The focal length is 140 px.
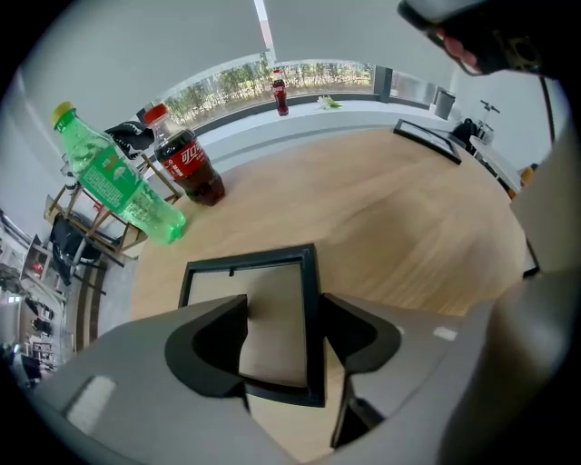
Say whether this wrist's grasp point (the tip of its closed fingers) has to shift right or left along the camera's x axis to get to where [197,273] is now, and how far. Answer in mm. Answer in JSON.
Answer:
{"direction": "left", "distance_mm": 116}

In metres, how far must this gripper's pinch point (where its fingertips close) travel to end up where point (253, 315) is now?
0.053

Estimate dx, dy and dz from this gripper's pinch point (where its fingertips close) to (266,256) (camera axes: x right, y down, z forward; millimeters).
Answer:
(-29, -29, 17)

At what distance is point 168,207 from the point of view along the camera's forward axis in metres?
0.170

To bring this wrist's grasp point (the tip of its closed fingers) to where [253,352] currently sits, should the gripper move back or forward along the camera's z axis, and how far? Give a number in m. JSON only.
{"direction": "back", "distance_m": 0.020}

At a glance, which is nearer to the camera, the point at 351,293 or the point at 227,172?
the point at 351,293

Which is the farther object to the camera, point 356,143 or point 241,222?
point 356,143

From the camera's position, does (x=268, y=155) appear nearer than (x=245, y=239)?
No

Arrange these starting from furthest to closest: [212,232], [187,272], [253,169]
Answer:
1. [253,169]
2. [212,232]
3. [187,272]

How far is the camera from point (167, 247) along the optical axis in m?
0.185

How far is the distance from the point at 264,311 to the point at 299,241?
82mm

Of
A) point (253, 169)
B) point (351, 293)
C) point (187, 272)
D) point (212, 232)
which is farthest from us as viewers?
point (253, 169)

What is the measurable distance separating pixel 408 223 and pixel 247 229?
210mm

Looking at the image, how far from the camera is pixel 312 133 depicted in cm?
68.3

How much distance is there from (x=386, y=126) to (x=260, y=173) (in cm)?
102.7

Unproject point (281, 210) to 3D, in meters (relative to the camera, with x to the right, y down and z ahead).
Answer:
(-0.010, -0.028, 0.184)

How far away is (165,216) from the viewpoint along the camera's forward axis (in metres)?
0.164

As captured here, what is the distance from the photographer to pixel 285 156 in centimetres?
25.6

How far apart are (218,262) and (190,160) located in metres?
0.137

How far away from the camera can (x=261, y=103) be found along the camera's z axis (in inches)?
27.82

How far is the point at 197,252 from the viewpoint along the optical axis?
171 millimetres

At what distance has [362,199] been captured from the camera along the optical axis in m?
0.173

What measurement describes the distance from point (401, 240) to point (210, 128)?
114.1 centimetres

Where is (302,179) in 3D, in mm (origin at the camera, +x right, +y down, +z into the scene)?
(22, -82, 211)

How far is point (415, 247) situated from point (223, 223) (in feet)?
0.828

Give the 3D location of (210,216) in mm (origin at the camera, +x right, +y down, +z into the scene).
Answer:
(-127, -23, 202)

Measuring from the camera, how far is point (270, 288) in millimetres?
118
